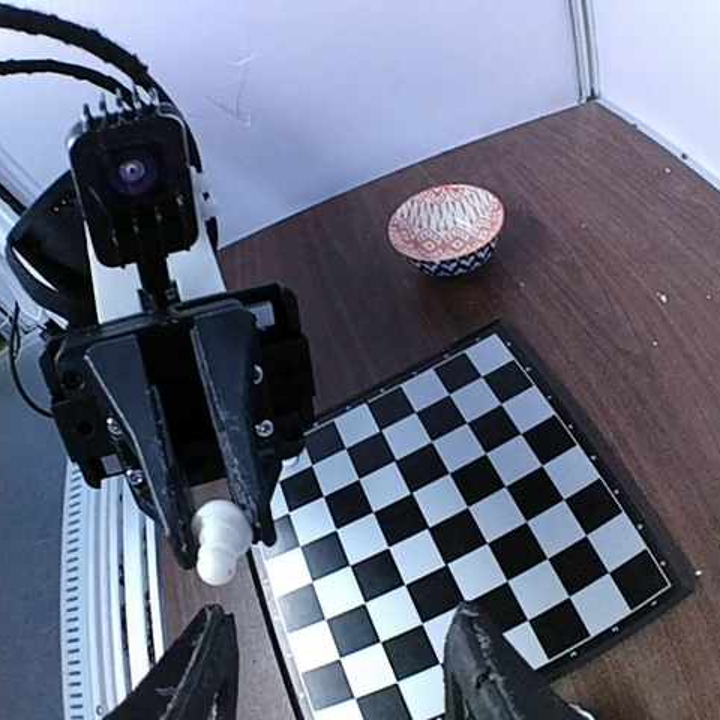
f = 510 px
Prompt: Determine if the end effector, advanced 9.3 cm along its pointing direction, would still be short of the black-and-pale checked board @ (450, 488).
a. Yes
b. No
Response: a

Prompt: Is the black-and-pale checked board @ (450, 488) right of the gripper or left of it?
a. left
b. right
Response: b

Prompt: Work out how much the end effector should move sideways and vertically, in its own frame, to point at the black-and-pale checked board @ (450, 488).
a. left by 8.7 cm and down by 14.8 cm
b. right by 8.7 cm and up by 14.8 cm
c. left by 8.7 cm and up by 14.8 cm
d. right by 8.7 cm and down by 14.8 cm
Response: d

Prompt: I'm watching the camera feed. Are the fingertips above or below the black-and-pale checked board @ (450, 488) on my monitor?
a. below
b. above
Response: a

